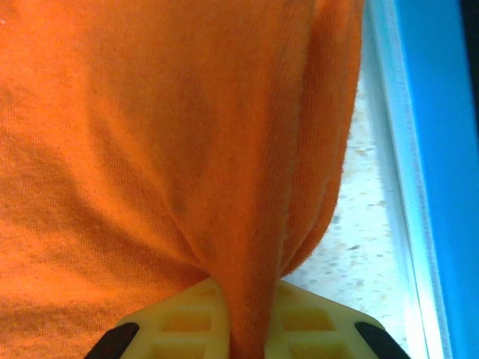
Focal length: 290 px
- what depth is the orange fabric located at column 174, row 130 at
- 10.2cm
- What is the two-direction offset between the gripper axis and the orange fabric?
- 2.5cm left / 4.3cm up
